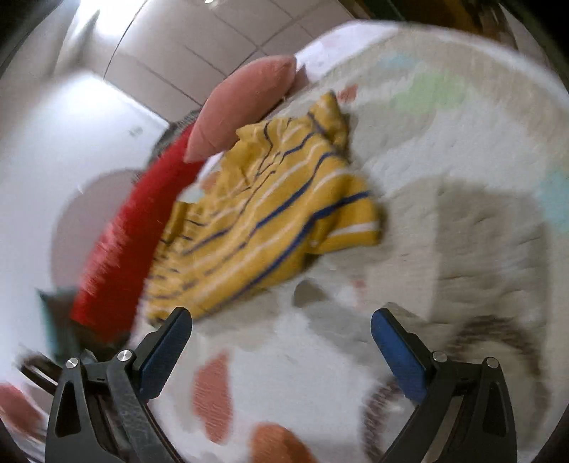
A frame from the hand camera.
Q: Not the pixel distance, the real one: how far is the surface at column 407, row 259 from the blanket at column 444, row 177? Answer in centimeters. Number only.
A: 7.4
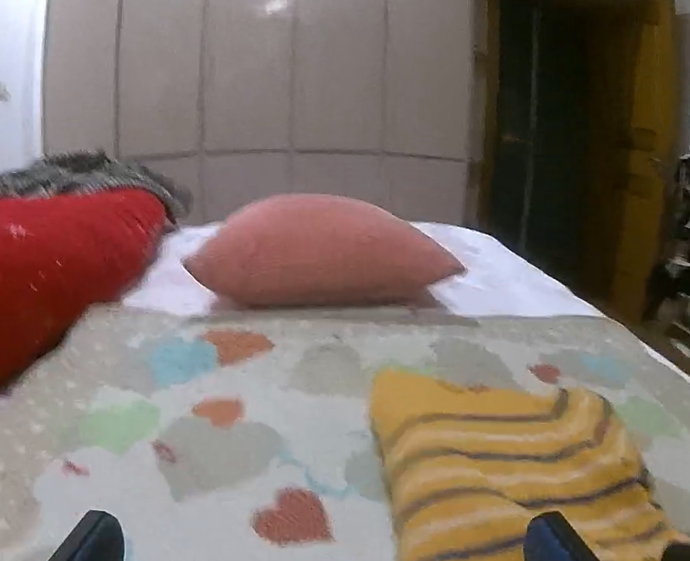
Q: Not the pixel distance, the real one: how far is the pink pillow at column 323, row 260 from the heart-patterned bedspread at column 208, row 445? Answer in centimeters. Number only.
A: 33.0
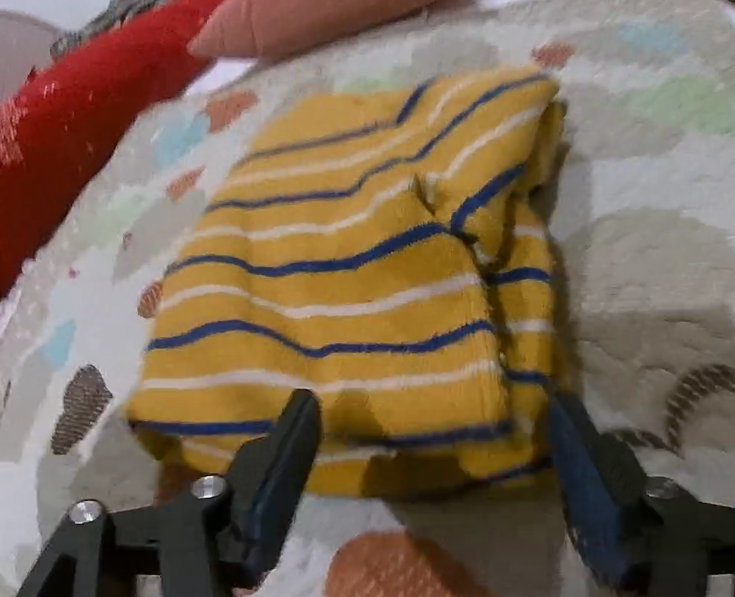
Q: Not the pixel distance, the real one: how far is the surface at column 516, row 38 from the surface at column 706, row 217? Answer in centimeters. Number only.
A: 35.2
